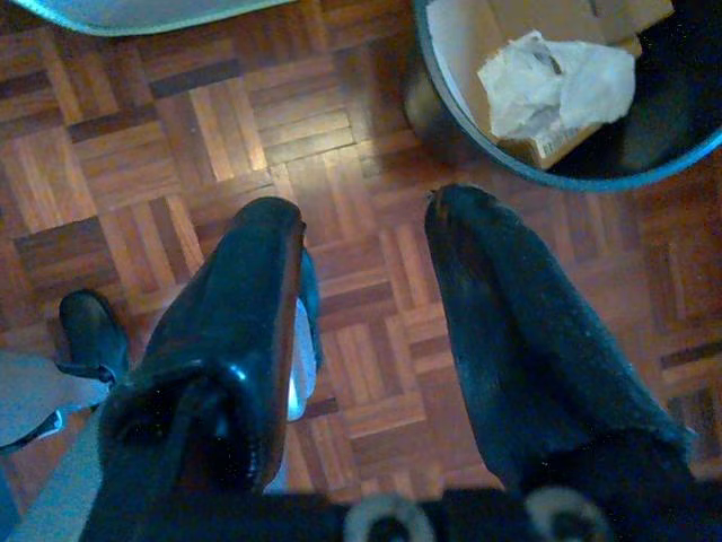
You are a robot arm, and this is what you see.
Input: camera to pixel x=366, y=147 distance pls
Output: Roughly 63.6 centimetres from the viewpoint.
Input: Depth reading at pixel x=388, y=140?
Output: 63.6 centimetres.
Input: Range to pixel x=668, y=41?
Output: Depth: 43.7 centimetres.
Input: How far does pixel x=443, y=444 sit from pixel x=563, y=223?
Output: Close to 37.8 centimetres.
